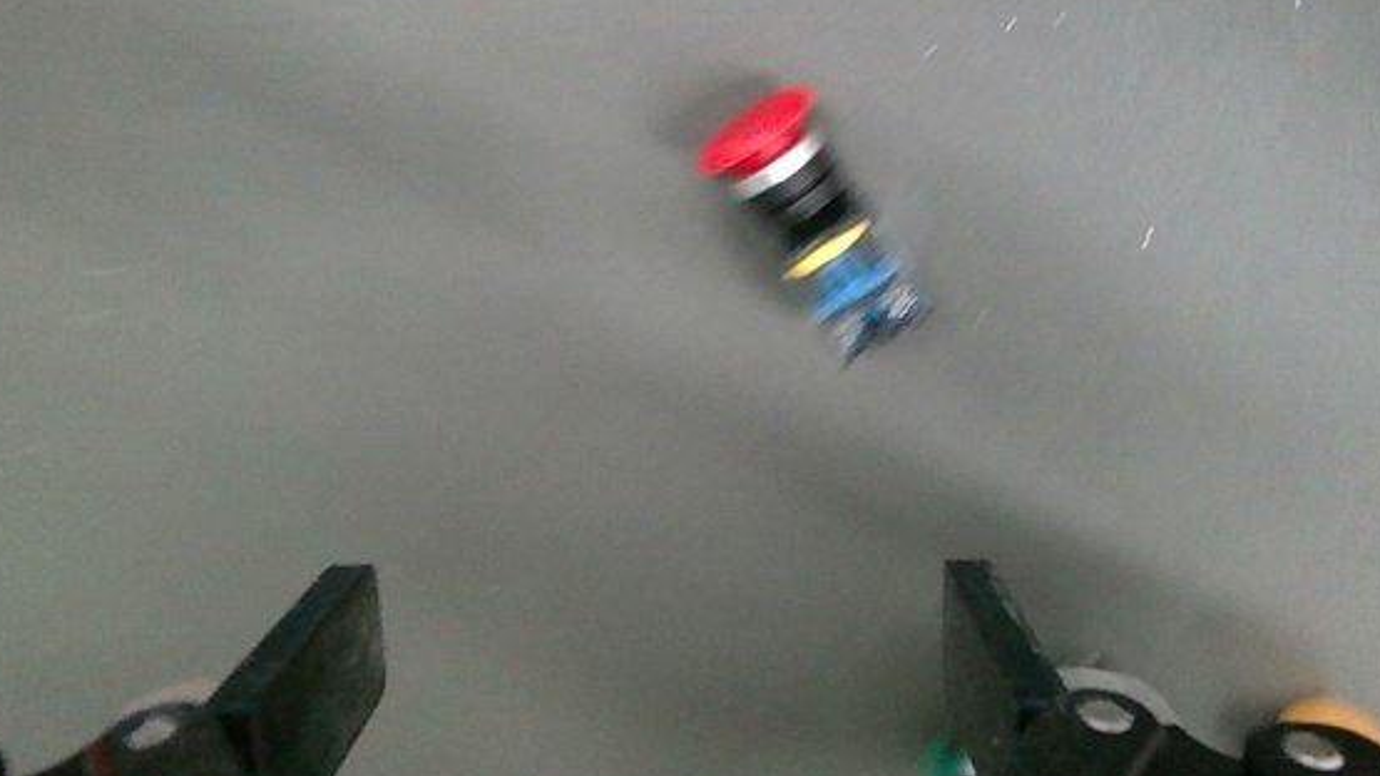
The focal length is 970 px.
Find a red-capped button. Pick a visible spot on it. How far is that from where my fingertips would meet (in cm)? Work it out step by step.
Where the fingertips would meet: at (665, 626), depth ~ 16.4 cm
Red-capped button: at (772, 125), depth ~ 27.1 cm
Forward = object depth - fingertip depth = 27.1 - 16.4 = 10.7 cm
Right of the fingertips ~ 2.3 cm
Down from the fingertips ~ -10.0 cm
Total distance = sqrt(forward**2 + right**2 + down**2) = sqrt(10.7**2 + 2.3**2 + (-10.0)**2) = 14.8 cm
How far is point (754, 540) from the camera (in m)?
0.349
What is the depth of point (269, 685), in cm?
11.6
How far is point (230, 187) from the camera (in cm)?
31.1
